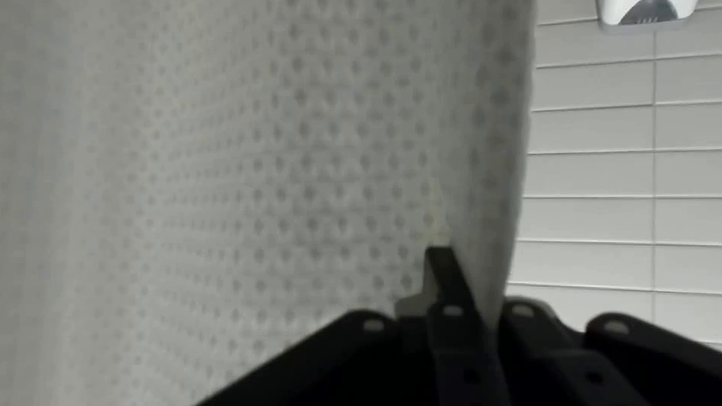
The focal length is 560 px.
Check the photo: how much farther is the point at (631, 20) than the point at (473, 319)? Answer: about 77.9 centimetres
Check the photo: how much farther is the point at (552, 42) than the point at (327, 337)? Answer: about 87.7 centimetres
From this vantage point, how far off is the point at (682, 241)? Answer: about 91.4 centimetres
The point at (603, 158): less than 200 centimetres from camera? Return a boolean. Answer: true
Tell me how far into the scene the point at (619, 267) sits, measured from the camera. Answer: about 94.3 centimetres
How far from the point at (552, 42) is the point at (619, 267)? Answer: about 40.5 centimetres
